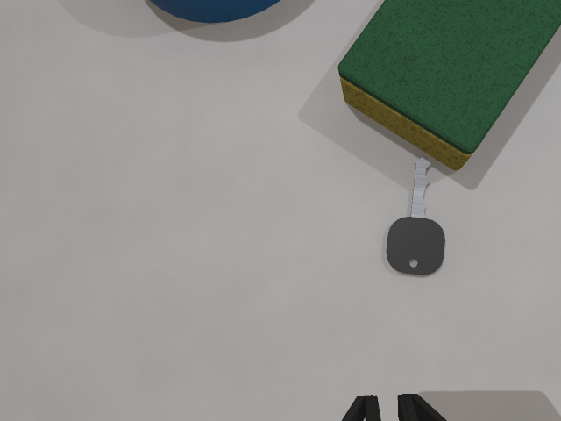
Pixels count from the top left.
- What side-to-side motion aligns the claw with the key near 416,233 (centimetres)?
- 2.5 cm to the right
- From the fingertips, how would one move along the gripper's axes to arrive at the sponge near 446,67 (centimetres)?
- 3.3 cm to the right, 9.0 cm up, 8.7 cm forward
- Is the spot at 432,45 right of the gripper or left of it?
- right
